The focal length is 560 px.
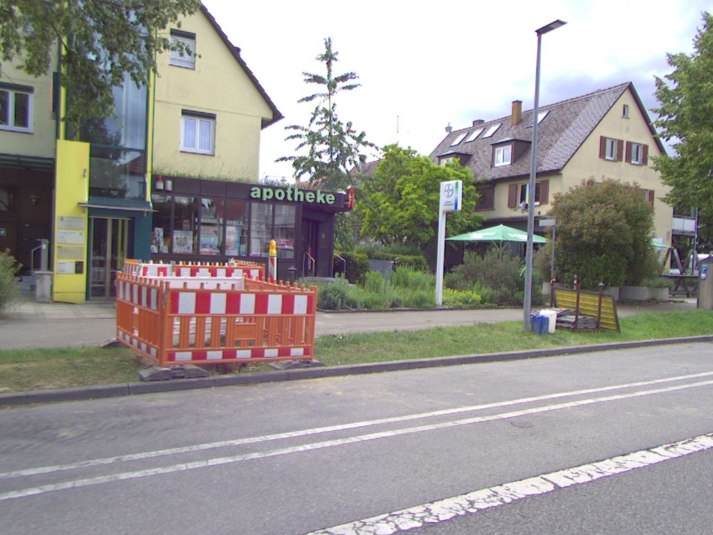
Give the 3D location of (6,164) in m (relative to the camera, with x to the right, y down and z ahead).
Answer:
(-10.35, -2.92, 16.09)

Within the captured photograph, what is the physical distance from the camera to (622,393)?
23.1 ft

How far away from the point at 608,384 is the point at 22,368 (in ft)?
23.9

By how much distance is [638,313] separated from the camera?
15.4 m

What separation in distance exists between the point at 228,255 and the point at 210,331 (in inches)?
248

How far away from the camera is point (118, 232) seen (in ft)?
52.9

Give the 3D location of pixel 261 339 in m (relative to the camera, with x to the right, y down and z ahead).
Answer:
(-1.58, 1.15, 9.31)

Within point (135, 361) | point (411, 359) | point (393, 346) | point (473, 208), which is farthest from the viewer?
point (473, 208)

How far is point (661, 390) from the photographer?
7308 millimetres

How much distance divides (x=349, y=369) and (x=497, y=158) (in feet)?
104

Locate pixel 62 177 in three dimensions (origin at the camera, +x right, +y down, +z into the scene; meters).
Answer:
(-7.14, -2.10, 13.33)

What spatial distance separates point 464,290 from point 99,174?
1103 cm

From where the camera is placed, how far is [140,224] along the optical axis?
1427 centimetres

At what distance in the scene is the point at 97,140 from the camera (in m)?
13.7

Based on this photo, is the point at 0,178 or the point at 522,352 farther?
the point at 0,178

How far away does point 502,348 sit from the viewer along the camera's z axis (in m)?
9.59

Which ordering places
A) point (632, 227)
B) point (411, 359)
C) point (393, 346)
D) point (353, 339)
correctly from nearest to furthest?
1. point (411, 359)
2. point (393, 346)
3. point (353, 339)
4. point (632, 227)

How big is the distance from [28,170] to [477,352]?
14371 millimetres

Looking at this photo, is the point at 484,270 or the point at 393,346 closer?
the point at 393,346

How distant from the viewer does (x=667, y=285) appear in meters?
28.6

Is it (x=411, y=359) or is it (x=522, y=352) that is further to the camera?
(x=522, y=352)

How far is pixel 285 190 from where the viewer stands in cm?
1866

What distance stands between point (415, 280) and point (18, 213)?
12016mm
